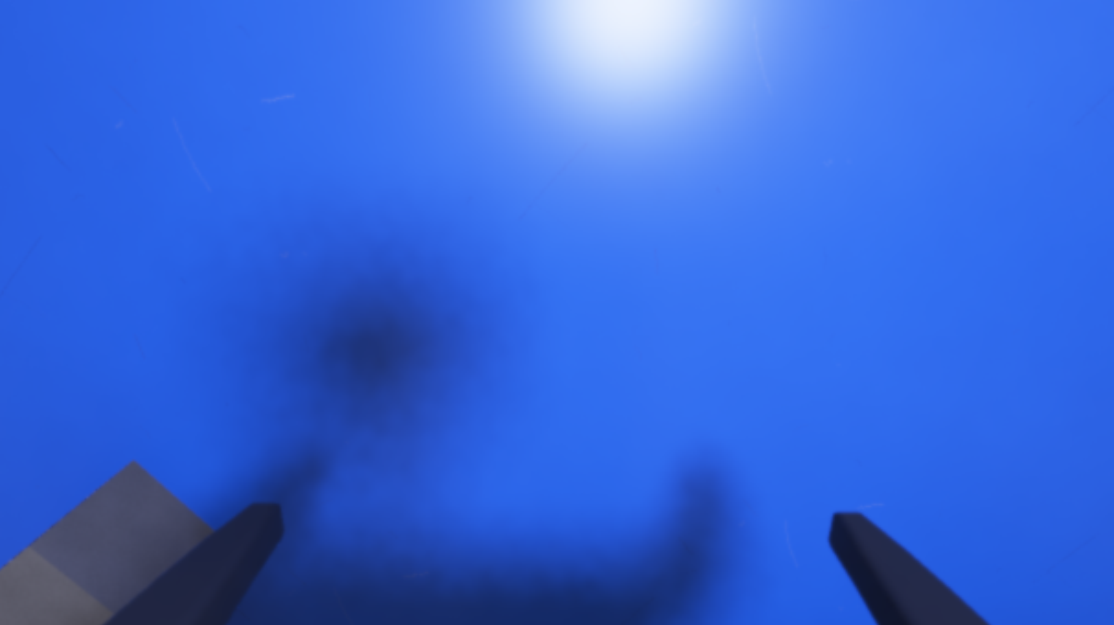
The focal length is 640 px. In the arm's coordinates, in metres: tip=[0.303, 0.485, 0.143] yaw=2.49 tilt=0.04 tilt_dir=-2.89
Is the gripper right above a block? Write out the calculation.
Block: at (79, 576)
Spot straight below the gripper: (553, 361)
Gap right in the picture ≈ -0.135 m
Gap up in the picture ≈ -0.049 m
Picture right, in the arm's axes = (cos(yaw), sin(yaw)) = (cos(2.49), sin(2.49)) = (-0.795, 0.606)
Picture up, in the arm's axes = (-sin(yaw), cos(yaw)) = (-0.606, -0.795)
Move = gap right × picture right + gap up × picture up = -0.135 × (-0.795, 0.606) + (-0.049) × (-0.606, -0.795) = (0.137, -0.043) m
Goal = tip + move = (0.303, 0.485) + (0.137, -0.043) = (0.440, 0.442) m
Length of the move = √(0.137² + (-0.043)²) = 0.144 m
Lined up (within 0.02 m)? 0.144 ≥ 0.02, so no
